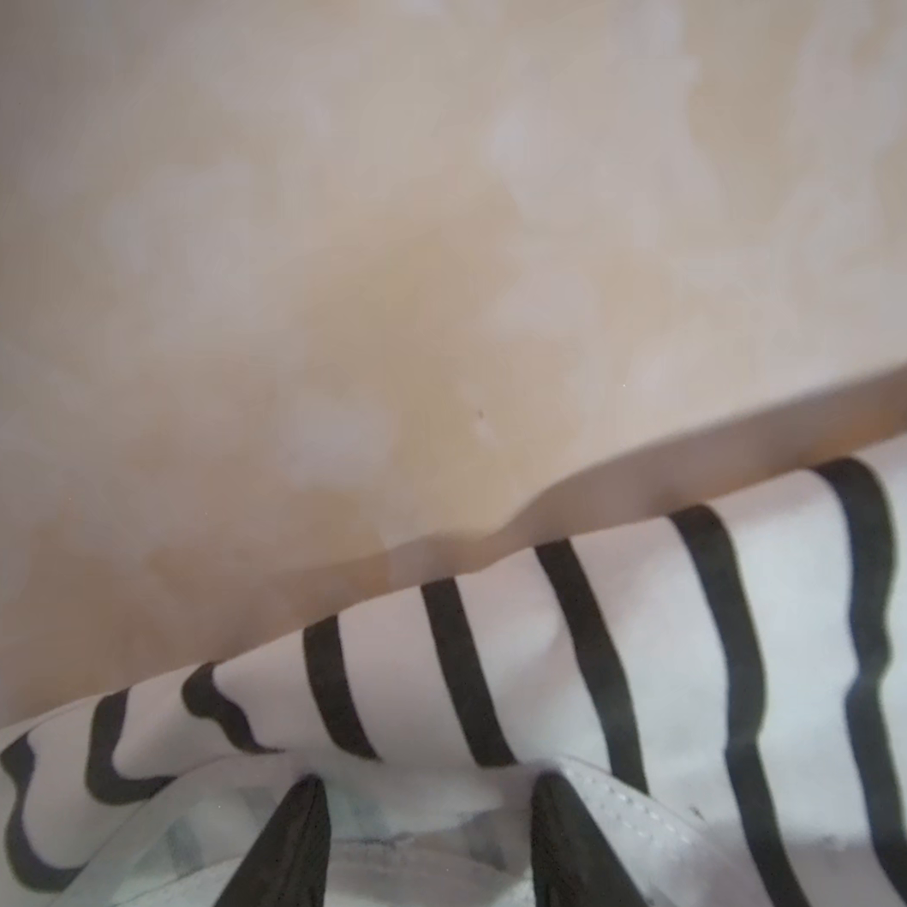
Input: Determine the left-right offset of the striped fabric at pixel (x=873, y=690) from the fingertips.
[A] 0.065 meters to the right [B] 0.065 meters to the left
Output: A
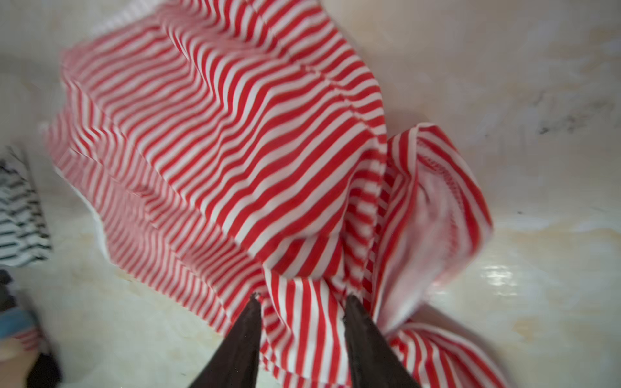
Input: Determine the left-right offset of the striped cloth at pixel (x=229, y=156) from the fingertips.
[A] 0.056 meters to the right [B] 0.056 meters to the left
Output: B
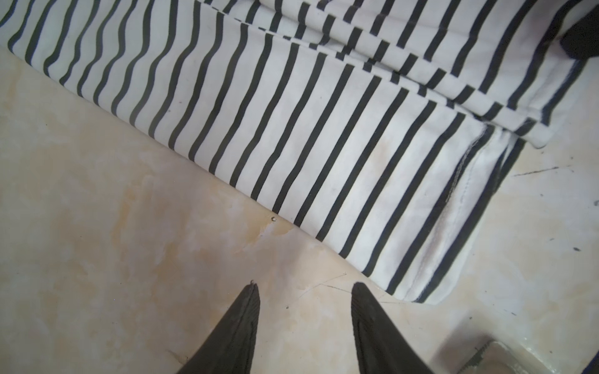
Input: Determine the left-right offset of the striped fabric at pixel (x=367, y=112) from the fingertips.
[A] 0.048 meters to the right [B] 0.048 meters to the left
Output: A
